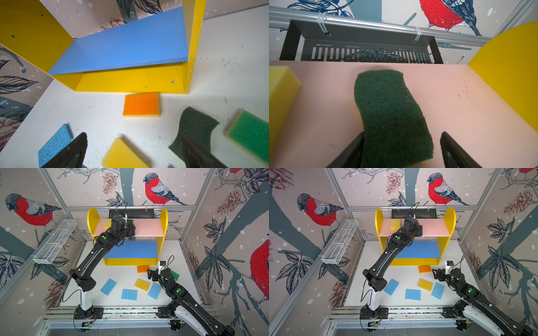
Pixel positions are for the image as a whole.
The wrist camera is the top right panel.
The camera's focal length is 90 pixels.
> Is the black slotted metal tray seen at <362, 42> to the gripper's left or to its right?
left
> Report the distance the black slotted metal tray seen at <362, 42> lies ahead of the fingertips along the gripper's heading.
26.9 cm
